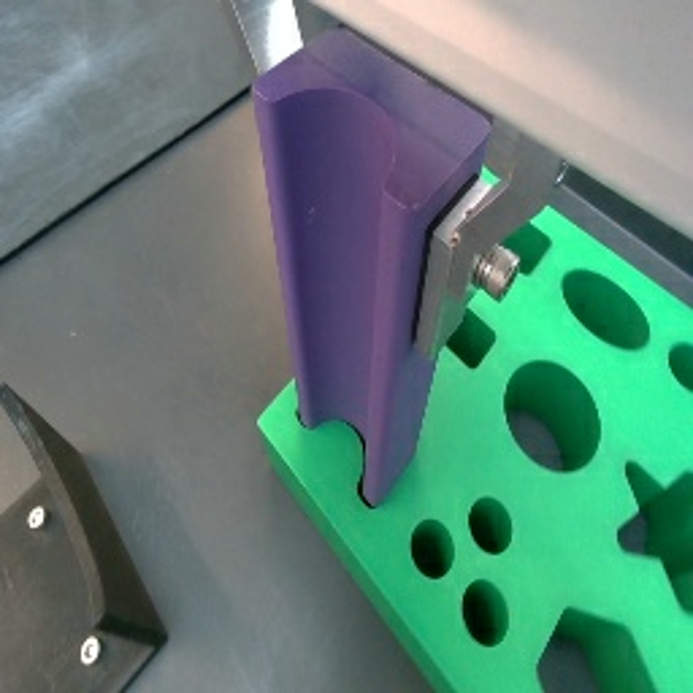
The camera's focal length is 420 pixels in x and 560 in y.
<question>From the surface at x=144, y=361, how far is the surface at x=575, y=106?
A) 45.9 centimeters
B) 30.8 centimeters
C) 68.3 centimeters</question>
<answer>B) 30.8 centimeters</answer>
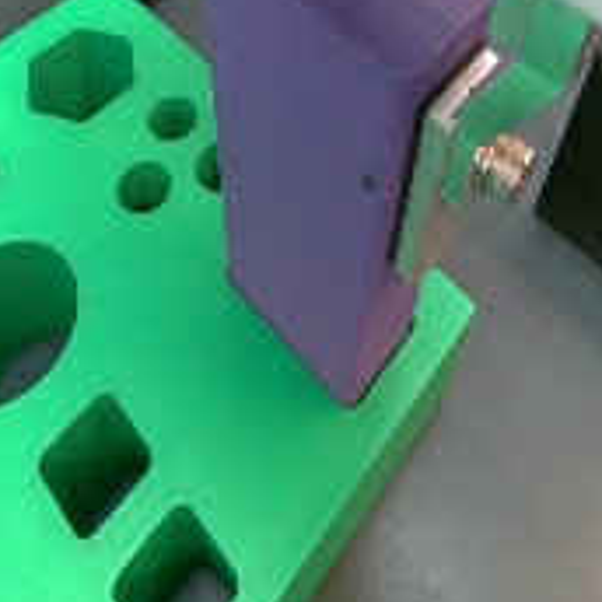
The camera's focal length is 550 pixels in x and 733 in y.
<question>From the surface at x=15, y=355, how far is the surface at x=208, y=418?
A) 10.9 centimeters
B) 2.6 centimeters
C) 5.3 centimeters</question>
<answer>A) 10.9 centimeters</answer>
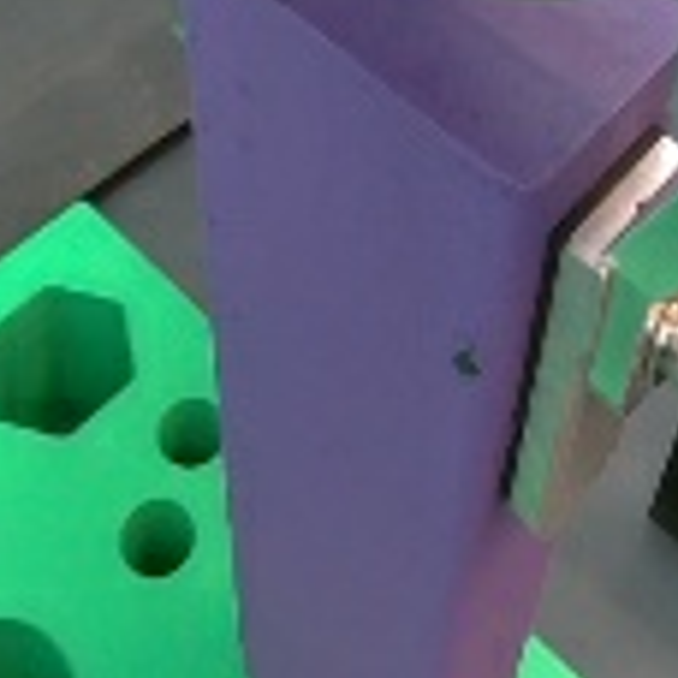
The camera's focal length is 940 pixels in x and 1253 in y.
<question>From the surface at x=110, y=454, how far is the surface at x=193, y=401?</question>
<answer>3.0 centimeters.</answer>
